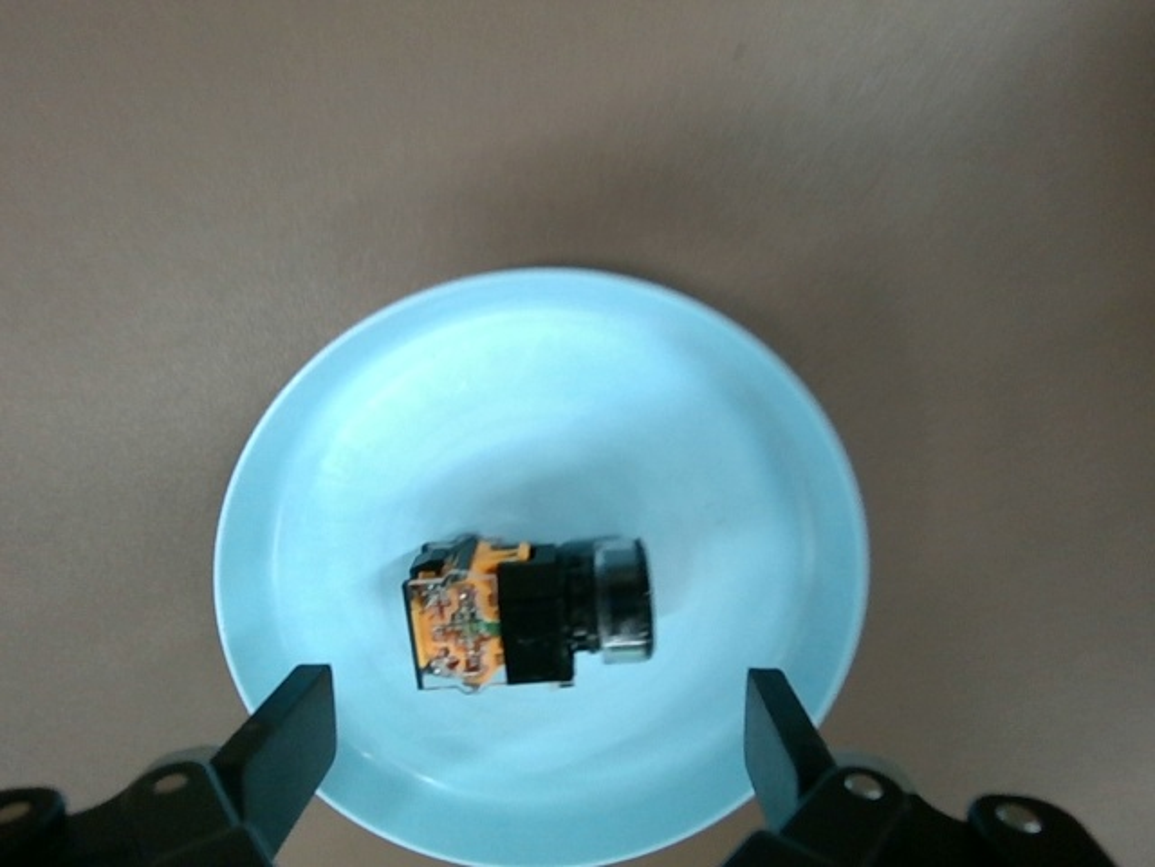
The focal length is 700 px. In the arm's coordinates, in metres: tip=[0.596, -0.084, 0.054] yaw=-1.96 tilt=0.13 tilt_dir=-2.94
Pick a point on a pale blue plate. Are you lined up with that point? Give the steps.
Pale blue plate: pixel (551, 405)
Where the gripper would land: (538, 653)
Offset right in the image ≈ 0.006 m
Offset up in the image ≈ 0.064 m
Image right, in the arm's axes = (cos(yaw), sin(yaw)) = (cos(-1.96), sin(-1.96)) = (-0.379, -0.925)
Image up, in the arm's axes = (-sin(yaw), cos(yaw)) = (0.925, -0.379)
Move = offset right * image right + offset up * image up = 0.006 * (-0.379, -0.925) + 0.064 * (0.925, -0.379) = (0.057, -0.030) m
Goal = tip + move = (0.596, -0.084) + (0.057, -0.030) = (0.653, -0.114) m
Distance to move = sqrt(0.057^2 + (-0.030)^2) = 0.064 m
Lined up (within 0.02 m)? 0.064 >= 0.02, so no
